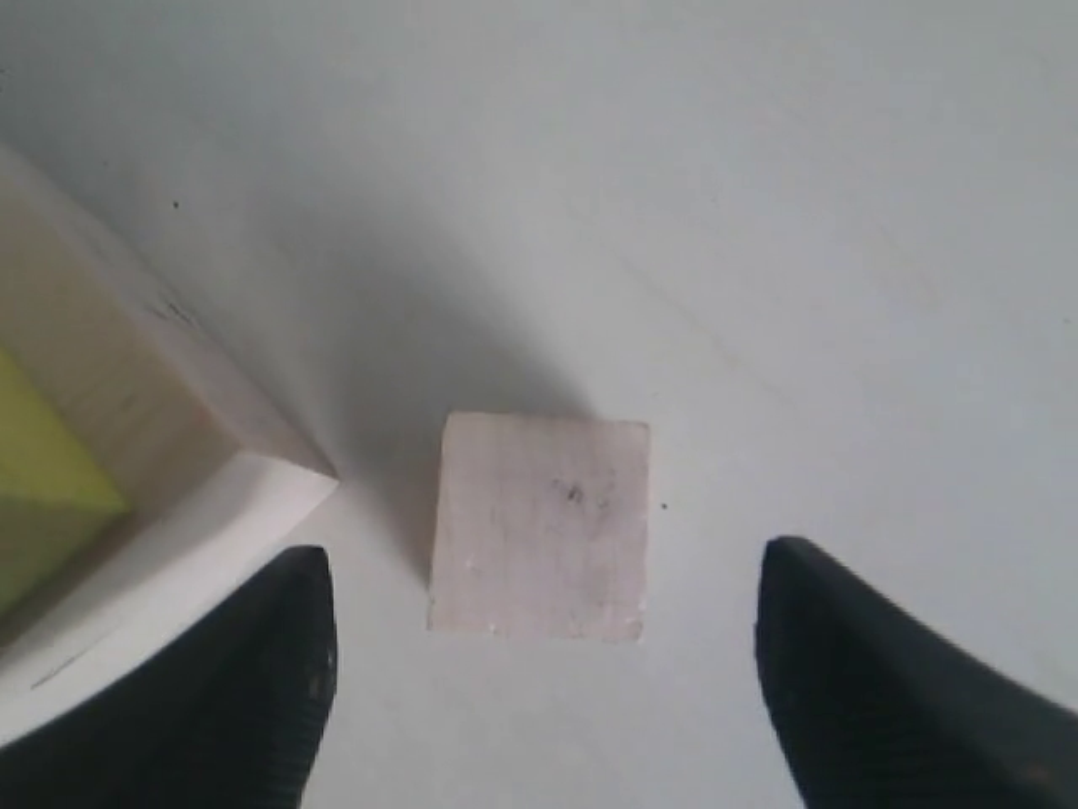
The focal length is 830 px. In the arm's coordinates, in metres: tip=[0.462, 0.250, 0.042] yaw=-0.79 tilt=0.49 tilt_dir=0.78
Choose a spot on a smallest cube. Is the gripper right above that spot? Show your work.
Smallest cube: at (541, 526)
Where the gripper would land: (541, 582)
Error right in the picture ≈ -0.001 m
Error up in the picture ≈ 0.009 m
Picture right, in the arm's axes = (cos(yaw), sin(yaw)) = (cos(-0.79), sin(-0.79)) = (0.704, -0.710)
Picture up, in the arm's axes = (-sin(yaw), cos(yaw)) = (0.710, 0.704)
Move = error right * picture right + error up * picture up = -0.001 * (0.704, -0.710) + 0.009 * (0.710, 0.704) = (0.006, 0.007) m
New position = tip + move = (0.462, 0.250) + (0.006, 0.007) = (0.468, 0.257) m
Length of the move = sqrt(0.006^2 + 0.007^2) = 0.009 m
Lined up (within 0.02 m)? 0.009 < 0.02, so yes
